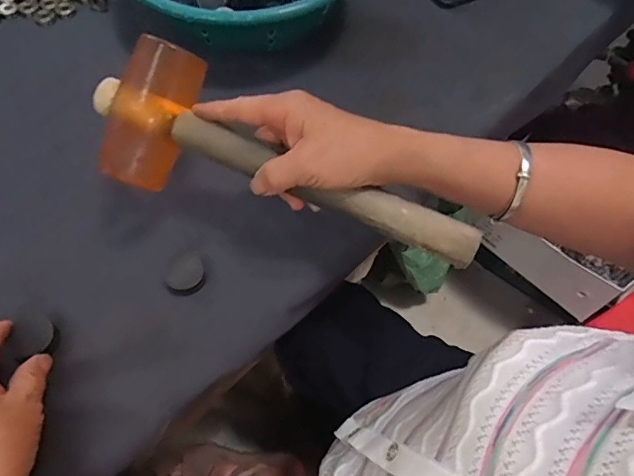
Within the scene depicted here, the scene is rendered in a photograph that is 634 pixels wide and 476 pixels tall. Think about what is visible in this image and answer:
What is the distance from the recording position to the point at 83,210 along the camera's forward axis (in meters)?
0.463

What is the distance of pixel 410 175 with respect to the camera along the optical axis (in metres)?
0.340

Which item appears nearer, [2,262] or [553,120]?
[2,262]

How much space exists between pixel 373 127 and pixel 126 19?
1.280 feet

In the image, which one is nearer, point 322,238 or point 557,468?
point 557,468

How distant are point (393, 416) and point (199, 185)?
258mm

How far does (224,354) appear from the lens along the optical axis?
399 millimetres

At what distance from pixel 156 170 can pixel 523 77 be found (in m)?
0.400

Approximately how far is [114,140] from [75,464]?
228 millimetres

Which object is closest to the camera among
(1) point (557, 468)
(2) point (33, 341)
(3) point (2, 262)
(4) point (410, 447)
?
(1) point (557, 468)

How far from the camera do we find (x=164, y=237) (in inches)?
17.22

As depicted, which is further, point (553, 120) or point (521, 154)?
point (553, 120)

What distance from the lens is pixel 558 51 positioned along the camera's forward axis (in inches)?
21.38

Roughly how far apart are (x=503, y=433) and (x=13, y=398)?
0.959ft

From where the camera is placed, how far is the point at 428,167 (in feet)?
1.095

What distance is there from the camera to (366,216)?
0.351m

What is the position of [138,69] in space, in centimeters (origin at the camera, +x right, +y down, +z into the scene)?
(-13.0, -12.3, 36.2)

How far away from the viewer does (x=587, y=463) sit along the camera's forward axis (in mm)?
204

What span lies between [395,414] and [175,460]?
51.8 centimetres

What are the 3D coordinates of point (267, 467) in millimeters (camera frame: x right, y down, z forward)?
(-69, 322, 700)

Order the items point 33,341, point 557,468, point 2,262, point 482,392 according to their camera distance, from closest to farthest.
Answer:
1. point 557,468
2. point 482,392
3. point 33,341
4. point 2,262

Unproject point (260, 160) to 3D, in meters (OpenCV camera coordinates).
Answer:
(-0.041, -0.056, 0.359)

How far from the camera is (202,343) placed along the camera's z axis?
1.309 feet
